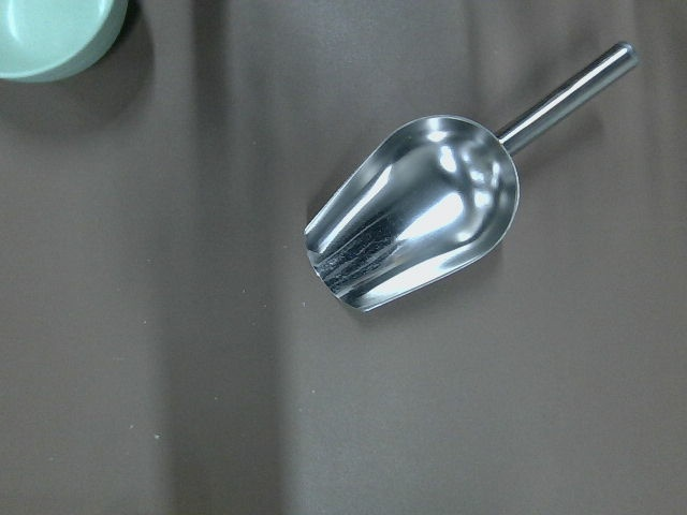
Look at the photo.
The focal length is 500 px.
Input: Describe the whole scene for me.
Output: A shiny metal scoop lies on a plain grey-brown surface, with its handle pointing to the upper right. Part of a pale green rounded object shows in the top left corner. The rest of the surface is mostly empty, with a few tiny specks and some soft shadows.
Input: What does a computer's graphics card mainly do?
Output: It renders images for the display.
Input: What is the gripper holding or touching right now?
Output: Nothing that can be seen.
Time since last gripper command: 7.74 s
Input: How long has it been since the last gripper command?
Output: It has been 7.74 s since the last gripper command.
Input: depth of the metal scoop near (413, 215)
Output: 333 millimeters.
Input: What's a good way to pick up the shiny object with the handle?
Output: Grip it firmly around the middle of its straight handle and lift it while keeping it level.
